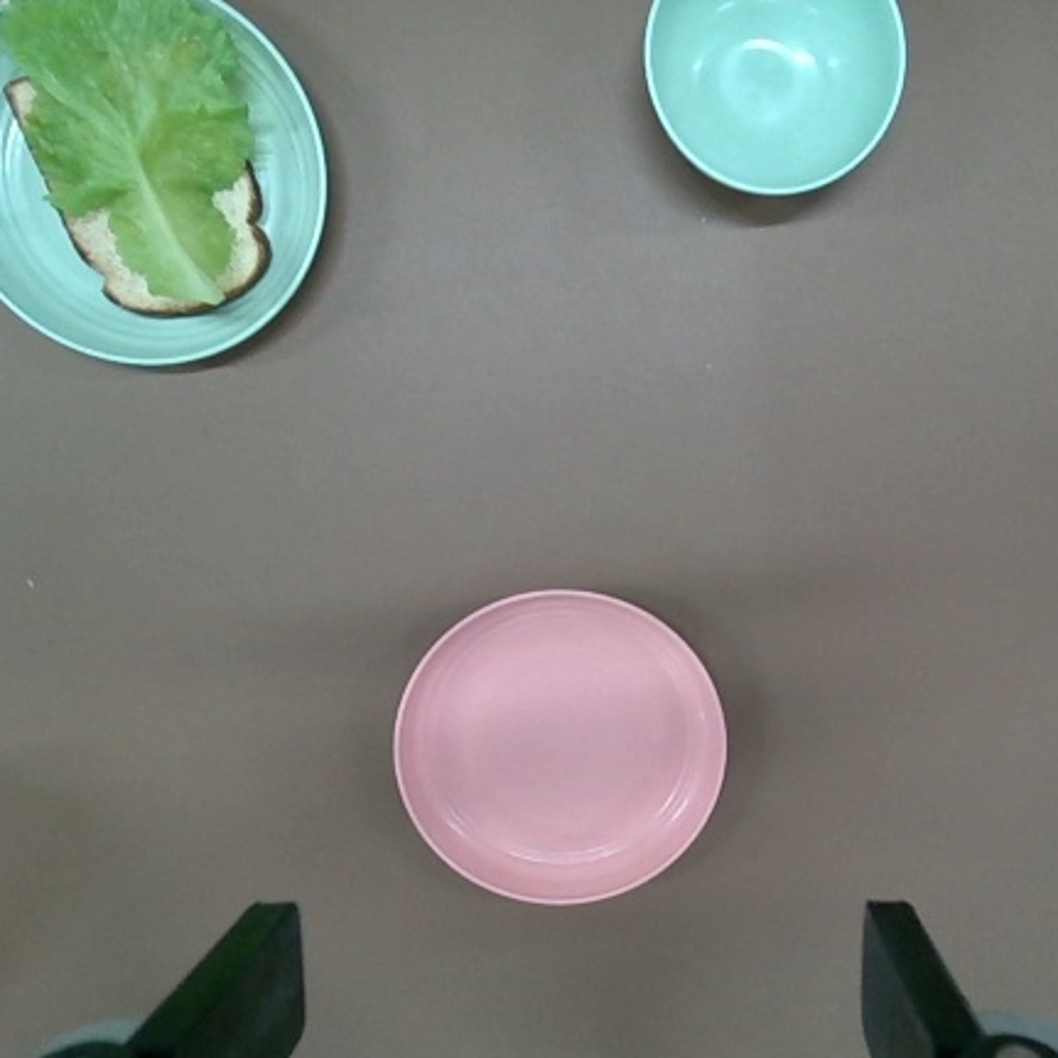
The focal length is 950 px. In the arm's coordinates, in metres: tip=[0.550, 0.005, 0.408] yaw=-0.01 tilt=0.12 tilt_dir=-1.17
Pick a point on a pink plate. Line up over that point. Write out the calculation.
Pink plate: pixel (560, 742)
Going straight down, the gripper lands at: (593, 529)
Error right in the image: about -0.025 m
Error up in the image: about -0.132 m
Image right, in the arm's axes = (cos(yaw), sin(yaw)) = (cos(-0.01), sin(-0.01)) = (1.000, -0.010)
Image up, in the arm's axes = (-sin(yaw), cos(yaw)) = (0.010, 1.000)
Move = error right * image right + error up * image up = -0.025 * (1.000, -0.010) + (-0.132) * (0.010, 1.000) = (-0.026, -0.132) m
Goal = tip + move = (0.550, 0.005) + (-0.026, -0.132) = (0.524, -0.127) m
Distance to move = sqrt((-0.026)^2 + (-0.132)^2) = 0.135 m
Lined up to begin with (within 0.02 m)? 0.135 >= 0.02, so no
